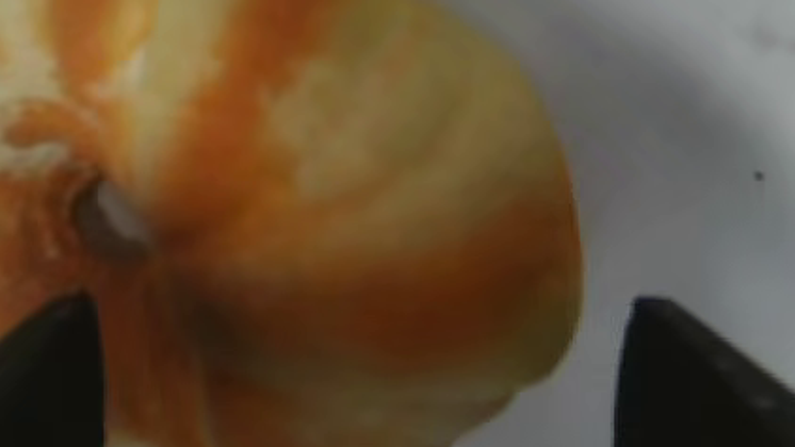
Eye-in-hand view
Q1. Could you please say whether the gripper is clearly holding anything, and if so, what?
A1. Nothing clearly held

Q2. is the croissant at (243, 114) more right than the gripper fingers
A2. No.

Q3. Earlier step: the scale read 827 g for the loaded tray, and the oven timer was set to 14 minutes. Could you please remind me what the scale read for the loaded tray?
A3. The scale read 827 g for the loaded tray.

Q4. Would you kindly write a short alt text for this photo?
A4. Blurry close-up of a striped golden-brown pastry

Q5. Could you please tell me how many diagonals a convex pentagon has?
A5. A convex pentagon has five diagonals.

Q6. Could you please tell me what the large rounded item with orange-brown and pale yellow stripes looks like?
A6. A bread roll or pastry

